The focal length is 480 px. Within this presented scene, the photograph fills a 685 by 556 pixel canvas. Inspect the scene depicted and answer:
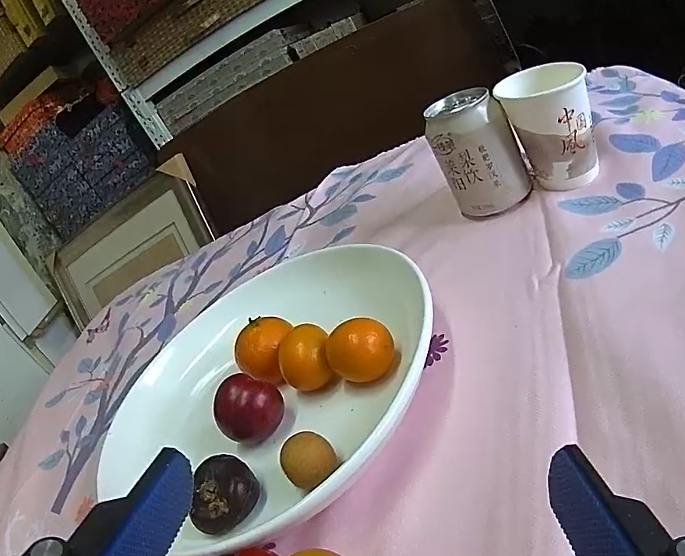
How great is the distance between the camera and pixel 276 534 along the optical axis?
7.29 inches

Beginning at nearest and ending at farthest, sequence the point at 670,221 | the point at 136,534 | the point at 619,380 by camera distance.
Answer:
the point at 136,534
the point at 619,380
the point at 670,221

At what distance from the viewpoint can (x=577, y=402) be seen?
7.59 inches

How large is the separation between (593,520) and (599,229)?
24.3 cm

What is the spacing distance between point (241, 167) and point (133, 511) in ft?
3.946

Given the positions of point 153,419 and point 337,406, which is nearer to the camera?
point 337,406

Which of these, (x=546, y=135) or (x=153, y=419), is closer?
(x=546, y=135)

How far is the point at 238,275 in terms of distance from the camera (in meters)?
0.519

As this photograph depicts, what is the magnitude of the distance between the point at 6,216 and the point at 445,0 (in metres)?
1.491

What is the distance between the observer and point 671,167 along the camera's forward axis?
27.5cm

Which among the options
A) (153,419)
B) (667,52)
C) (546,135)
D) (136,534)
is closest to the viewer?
(136,534)

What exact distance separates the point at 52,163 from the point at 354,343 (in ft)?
5.108

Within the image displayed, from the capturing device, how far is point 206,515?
21.9cm

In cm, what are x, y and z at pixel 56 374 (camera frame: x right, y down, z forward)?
(-42.6, 13.2, 61.1)

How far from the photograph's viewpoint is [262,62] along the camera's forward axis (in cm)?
114.1

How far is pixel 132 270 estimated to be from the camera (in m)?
1.345

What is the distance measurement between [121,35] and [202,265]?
83.4 cm

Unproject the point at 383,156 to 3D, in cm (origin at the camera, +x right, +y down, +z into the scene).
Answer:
(5.1, -15.3, 59.1)

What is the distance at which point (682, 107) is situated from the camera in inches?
12.79

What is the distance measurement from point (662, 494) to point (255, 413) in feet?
0.684

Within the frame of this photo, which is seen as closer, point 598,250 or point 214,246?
point 598,250

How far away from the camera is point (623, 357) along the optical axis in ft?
0.639

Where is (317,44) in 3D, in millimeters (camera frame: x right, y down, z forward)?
(-68, -584, 1100)
